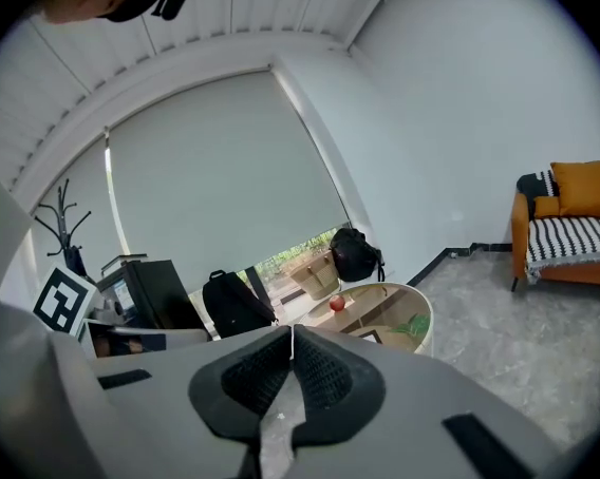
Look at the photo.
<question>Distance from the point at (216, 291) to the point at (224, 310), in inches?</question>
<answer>Approx. 5.2 inches.</answer>
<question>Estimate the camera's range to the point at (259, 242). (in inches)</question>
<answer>Approx. 44.9 inches.</answer>
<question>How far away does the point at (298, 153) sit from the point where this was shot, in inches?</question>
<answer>Approx. 49.4 inches.</answer>
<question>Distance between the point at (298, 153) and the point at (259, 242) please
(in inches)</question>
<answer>Approx. 31.5 inches.</answer>
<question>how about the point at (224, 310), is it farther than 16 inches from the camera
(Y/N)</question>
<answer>Y.</answer>
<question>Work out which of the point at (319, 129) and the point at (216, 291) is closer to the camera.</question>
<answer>The point at (216, 291).</answer>
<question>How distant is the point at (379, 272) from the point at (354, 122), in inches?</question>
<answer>Approx. 49.0 inches.</answer>
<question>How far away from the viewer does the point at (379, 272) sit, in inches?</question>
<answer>Approx. 43.6 inches.</answer>
